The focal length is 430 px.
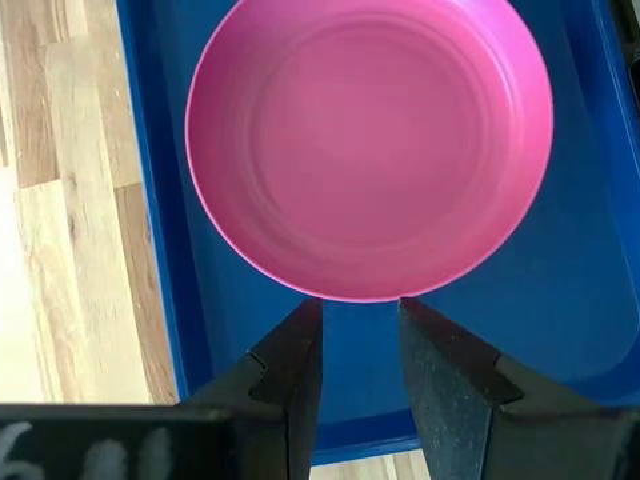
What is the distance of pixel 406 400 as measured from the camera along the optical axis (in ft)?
1.039

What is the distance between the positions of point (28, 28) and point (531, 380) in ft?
1.553

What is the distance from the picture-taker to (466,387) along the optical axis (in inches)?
2.63

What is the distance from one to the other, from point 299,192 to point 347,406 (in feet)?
0.542

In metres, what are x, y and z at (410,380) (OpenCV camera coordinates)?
(0.019, 0.030, 0.092)

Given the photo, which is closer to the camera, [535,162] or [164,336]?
[535,162]

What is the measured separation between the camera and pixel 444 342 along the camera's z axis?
7.9 centimetres

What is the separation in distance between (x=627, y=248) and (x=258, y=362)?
0.337 metres

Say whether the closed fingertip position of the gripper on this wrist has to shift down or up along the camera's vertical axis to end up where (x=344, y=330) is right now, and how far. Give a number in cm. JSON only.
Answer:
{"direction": "down", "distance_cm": 4.8}

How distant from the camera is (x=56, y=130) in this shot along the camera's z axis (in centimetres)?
36.8

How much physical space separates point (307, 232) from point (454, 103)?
0.150 metres

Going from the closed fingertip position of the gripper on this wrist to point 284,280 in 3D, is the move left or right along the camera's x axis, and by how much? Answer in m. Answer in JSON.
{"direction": "left", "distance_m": 0.036}

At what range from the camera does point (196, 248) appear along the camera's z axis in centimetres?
34.4

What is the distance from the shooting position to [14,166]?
369 mm

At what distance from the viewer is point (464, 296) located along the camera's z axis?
0.321m

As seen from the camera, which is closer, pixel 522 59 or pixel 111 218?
pixel 522 59

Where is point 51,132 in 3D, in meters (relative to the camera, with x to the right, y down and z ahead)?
(-0.229, -0.091, 0.368)

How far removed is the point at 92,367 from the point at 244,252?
6.50 inches

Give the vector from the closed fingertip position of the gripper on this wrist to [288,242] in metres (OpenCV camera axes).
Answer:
(-0.035, -0.019, 0.212)

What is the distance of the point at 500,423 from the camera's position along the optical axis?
57 millimetres

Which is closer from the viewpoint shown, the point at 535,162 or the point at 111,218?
the point at 535,162

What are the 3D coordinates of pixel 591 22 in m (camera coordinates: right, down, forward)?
(0.202, -0.162, 0.316)

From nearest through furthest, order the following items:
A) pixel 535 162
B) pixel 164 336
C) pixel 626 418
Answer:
pixel 626 418, pixel 535 162, pixel 164 336

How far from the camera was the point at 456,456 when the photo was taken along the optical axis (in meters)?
0.071

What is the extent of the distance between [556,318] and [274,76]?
0.931 ft

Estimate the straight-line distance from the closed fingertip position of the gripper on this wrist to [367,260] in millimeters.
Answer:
208

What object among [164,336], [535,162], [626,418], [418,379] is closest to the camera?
[626,418]
